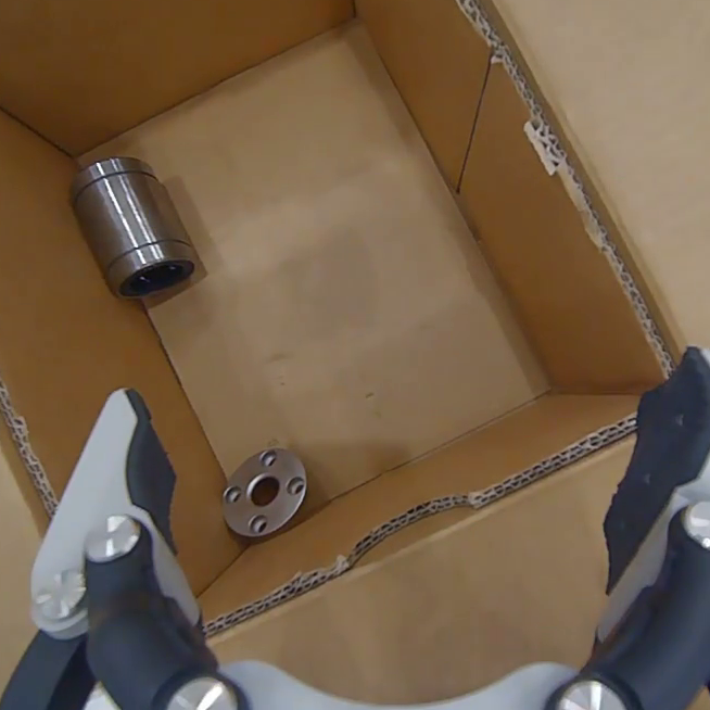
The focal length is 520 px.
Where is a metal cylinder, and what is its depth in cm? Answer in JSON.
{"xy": [124, 210], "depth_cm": 30.0}
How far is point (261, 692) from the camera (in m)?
0.06
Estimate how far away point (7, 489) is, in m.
0.18
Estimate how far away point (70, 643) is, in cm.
8.0
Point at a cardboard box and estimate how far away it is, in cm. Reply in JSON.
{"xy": [495, 114], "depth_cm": 21.9}
